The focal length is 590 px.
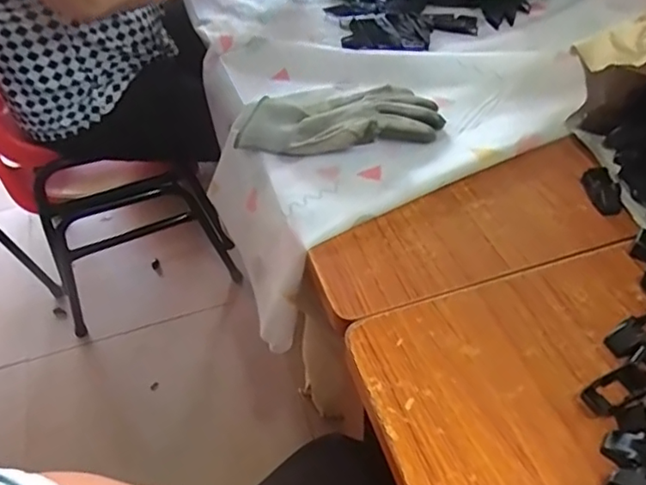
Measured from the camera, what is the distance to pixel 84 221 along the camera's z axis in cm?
103.7

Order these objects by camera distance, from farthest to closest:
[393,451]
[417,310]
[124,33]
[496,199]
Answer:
[124,33] > [496,199] > [417,310] > [393,451]

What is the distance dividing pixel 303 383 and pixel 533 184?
0.63m

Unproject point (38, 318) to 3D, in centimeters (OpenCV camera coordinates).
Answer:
(-62.2, 16.6, 127.0)

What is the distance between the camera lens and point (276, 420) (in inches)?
40.23

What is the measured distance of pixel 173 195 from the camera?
108.4 centimetres

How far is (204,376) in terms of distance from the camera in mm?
1087

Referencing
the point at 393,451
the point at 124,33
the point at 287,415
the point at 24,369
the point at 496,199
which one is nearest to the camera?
the point at 393,451

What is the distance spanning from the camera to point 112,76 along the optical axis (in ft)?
2.96

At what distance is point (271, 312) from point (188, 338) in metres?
0.62

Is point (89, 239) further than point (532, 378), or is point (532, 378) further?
point (89, 239)

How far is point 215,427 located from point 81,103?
58.3 centimetres

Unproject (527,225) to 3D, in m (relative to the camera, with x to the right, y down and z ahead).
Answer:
(0.190, -0.016, 0.559)

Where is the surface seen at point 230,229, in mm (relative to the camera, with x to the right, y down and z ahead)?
(-108, -16, 688)

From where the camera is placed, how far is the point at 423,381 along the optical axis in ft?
1.50

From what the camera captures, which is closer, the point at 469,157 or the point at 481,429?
the point at 481,429

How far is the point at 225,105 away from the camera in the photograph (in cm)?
79.7

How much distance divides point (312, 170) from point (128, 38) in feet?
1.57

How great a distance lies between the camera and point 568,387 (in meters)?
0.45

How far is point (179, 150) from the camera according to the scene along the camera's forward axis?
1.01 metres

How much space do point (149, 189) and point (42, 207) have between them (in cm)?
18.4

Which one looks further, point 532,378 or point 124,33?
point 124,33

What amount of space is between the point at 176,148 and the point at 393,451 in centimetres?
72.9
